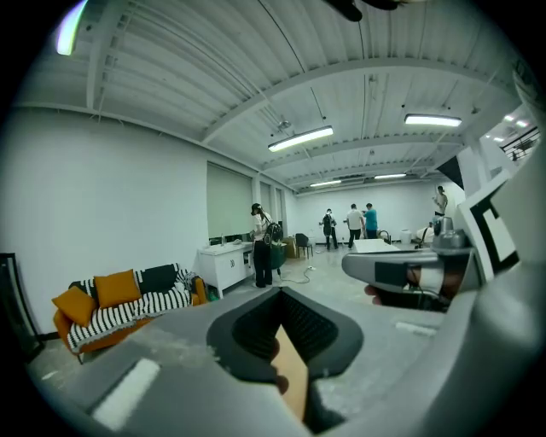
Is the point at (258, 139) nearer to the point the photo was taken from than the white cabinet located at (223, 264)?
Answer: no
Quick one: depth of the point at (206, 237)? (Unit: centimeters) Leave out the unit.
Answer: 216.7
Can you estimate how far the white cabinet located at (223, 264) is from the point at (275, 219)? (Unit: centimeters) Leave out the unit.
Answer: 280.9
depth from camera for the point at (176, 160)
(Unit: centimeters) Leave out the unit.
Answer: 168.2
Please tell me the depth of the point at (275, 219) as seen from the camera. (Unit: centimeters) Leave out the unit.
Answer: 449.1
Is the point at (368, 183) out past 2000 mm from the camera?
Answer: yes
